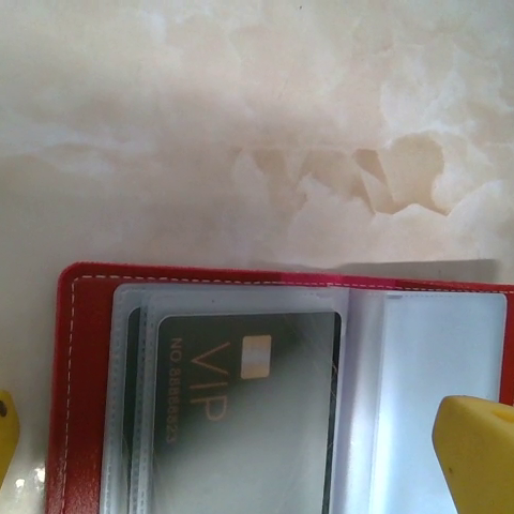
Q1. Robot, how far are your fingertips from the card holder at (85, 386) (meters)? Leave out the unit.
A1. 0.03

